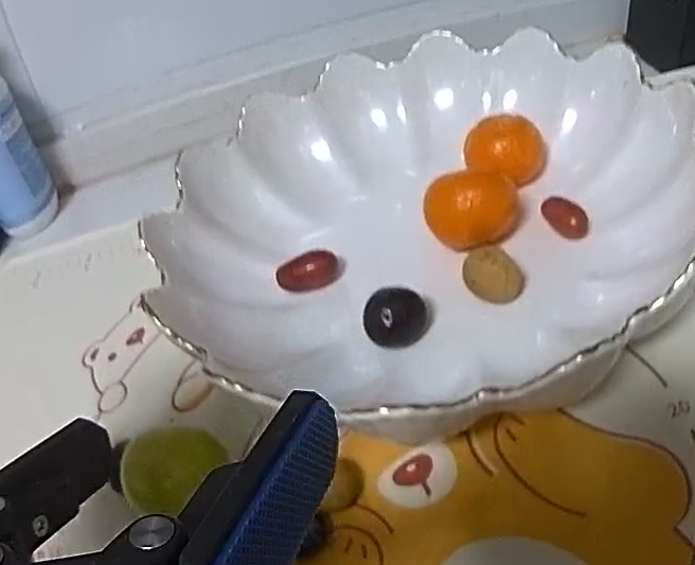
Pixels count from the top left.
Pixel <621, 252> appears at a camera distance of 29.5 centimetres.
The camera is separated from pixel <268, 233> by 37.8 centimetres.
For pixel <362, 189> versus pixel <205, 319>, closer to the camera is pixel <205, 319>.
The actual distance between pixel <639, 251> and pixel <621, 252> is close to 1.0 centimetres.
